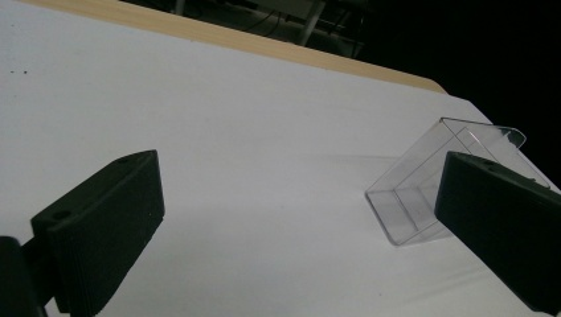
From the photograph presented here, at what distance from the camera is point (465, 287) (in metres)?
0.258

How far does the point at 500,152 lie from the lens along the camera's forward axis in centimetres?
27.7

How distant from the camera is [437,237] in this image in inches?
10.88

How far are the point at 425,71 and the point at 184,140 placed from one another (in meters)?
1.236

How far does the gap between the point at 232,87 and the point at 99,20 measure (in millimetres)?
150

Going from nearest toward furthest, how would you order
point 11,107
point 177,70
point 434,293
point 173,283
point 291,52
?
point 173,283 < point 11,107 < point 434,293 < point 177,70 < point 291,52

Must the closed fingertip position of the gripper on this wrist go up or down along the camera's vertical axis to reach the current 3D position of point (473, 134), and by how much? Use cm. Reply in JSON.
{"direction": "up", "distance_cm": 2.3}

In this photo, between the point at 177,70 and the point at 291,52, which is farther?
the point at 291,52

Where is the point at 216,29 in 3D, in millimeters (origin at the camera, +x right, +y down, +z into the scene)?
(-94, -188, 417)

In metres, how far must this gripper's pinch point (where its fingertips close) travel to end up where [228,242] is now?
0.109

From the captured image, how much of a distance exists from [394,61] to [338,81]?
1.045 meters

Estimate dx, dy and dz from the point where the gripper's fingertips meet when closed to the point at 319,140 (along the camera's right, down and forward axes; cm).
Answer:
(3.2, -2.1, 19.9)

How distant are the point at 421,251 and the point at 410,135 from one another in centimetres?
19.2

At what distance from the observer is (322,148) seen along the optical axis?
305mm

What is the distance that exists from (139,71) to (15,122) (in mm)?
107

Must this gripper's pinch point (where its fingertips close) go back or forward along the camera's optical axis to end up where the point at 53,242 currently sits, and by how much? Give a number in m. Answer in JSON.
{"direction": "back", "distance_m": 0.061}

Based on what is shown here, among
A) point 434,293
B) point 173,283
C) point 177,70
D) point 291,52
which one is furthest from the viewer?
point 291,52

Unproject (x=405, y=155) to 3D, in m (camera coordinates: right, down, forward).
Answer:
(0.105, -0.003, 0.242)

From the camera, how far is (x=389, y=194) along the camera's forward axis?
0.266 metres

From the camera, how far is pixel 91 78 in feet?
0.784

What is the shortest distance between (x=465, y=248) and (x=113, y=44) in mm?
410

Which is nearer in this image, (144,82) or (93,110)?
(93,110)

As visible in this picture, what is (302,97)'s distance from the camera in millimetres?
355

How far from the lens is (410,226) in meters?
0.269

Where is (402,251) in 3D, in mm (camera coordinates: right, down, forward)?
(109, 83, 255)

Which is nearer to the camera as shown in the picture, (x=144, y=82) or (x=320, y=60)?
(x=144, y=82)

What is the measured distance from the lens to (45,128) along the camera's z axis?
0.194m
